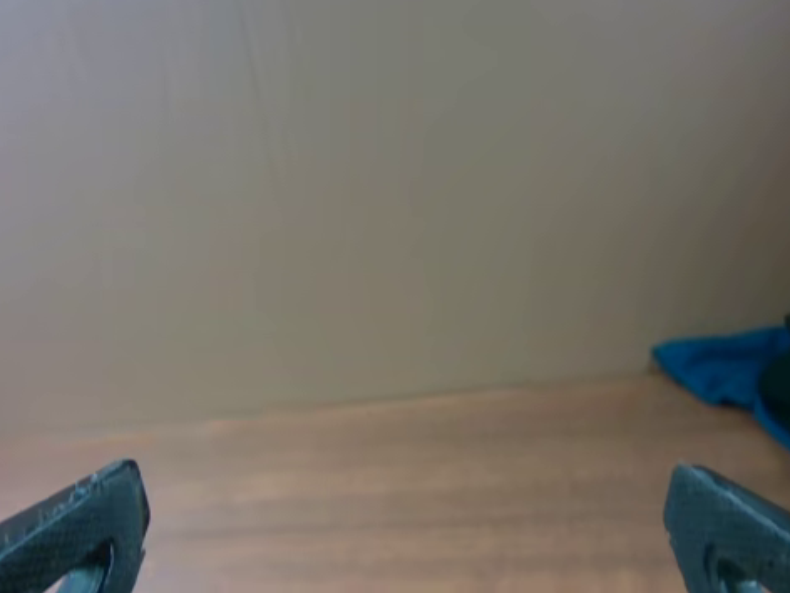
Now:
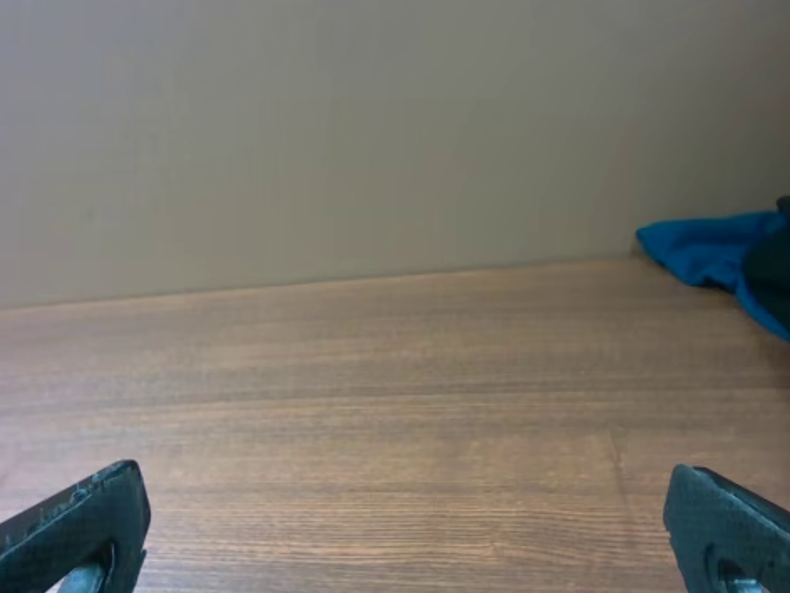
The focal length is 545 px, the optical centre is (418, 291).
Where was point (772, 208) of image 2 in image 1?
[780, 324]
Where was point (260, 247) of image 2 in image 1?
[287, 373]
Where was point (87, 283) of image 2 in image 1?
[121, 412]
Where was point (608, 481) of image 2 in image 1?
out of view
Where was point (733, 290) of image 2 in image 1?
[752, 409]
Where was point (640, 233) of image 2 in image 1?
[655, 350]
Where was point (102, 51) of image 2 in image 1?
[151, 204]
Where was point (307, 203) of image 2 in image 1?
[332, 332]
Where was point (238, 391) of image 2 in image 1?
[268, 526]
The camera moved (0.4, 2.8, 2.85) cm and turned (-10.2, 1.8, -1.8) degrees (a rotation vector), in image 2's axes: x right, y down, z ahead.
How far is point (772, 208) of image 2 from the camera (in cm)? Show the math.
Match in image 1: (780, 324)
Lens distortion: small
Corrected for the turn = (780, 324) rotated by (10.2, -1.8, 1.8) degrees = (757, 238)
Disparity in y = 238 - 208 = 30 px
Pixels from centre = 238 - 291 = -53 px
Depth = (focal length * move down - pixels from centre * move ahead) / disparity = (545 * 2.8 - (-53) * 2.85) / 30 = (1526 - (-151.05)) / 30 = 1677.05 / 30 = 55.9 cm
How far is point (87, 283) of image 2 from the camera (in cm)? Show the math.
Match in image 1: (121, 412)
Lens distortion: small
Corrected for the turn = (121, 412) rotated by (10.2, -1.8, 1.8) degrees = (103, 305)
Disparity in y = 305 - 283 = 22 px
Pixels from centre = 305 - 291 = 14 px
Depth = (focal length * move down - pixels from centre * move ahead) / disparity = (545 * 2.8 - 14 * 2.85) / 22 = (1526 - 39.9) / 22 = 1486.1 / 22 = 67.5 cm
